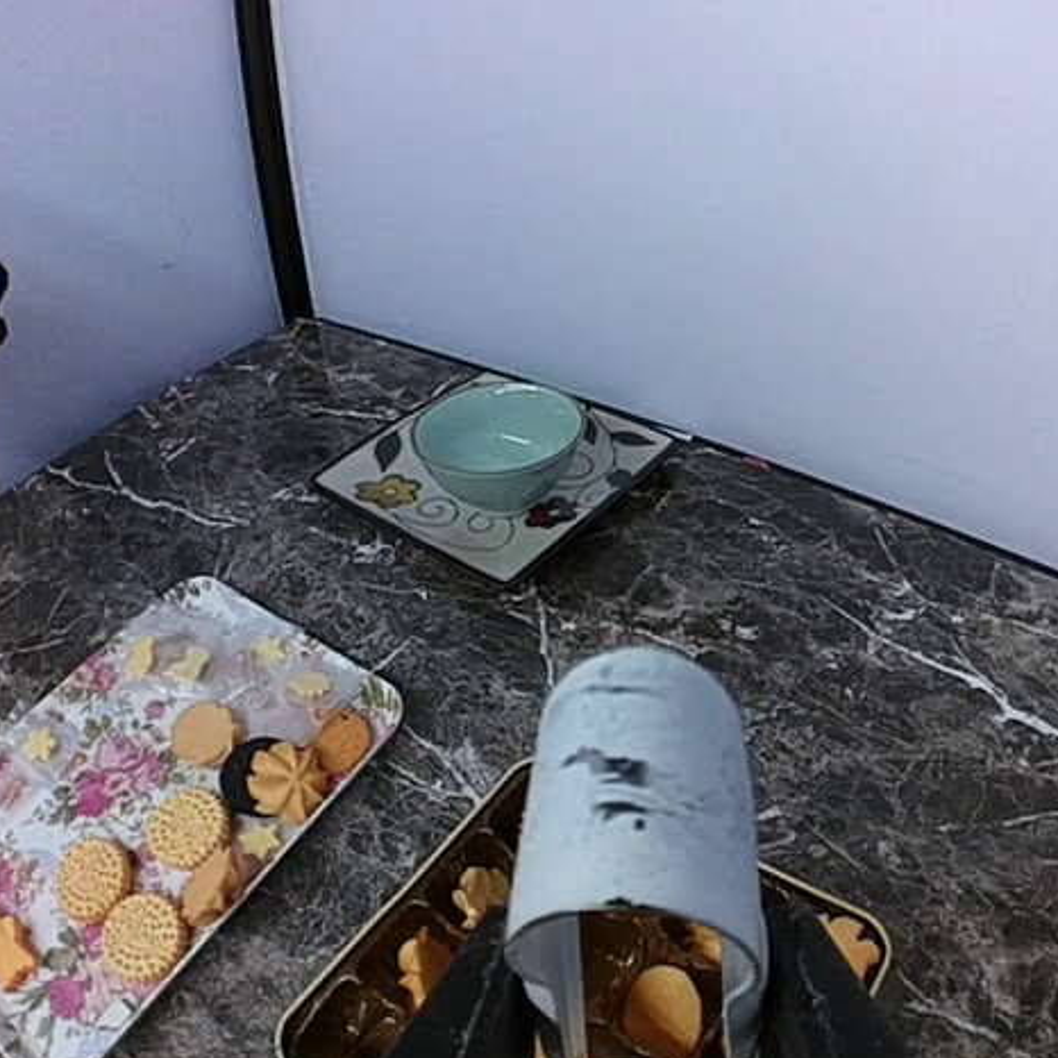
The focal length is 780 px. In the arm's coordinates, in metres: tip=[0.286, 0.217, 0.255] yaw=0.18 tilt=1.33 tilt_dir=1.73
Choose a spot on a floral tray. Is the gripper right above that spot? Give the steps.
Floral tray: pixel (19, 807)
Going straight down, the gripper lands at: (649, 942)
Offset right in the picture ~ -0.355 m
Offset up in the picture ~ 0.123 m
Picture right, in the arm's axes = (cos(yaw), sin(yaw)) = (cos(0.18), sin(0.18)) = (0.984, 0.179)
Picture up, in the arm's axes = (-sin(yaw), cos(yaw)) = (-0.179, 0.984)
Move = offset right * picture right + offset up * picture up = -0.355 * (0.984, 0.179) + 0.123 * (-0.179, 0.984) = (-0.371, 0.057) m
Target = tip + move = (0.286, 0.217) + (-0.371, 0.057) = (-0.085, 0.274) m
Distance to move = sqrt((-0.371)**2 + 0.057**2) = 0.375 m
Lined up (within 0.02 m)? 0.375 >= 0.02, so no
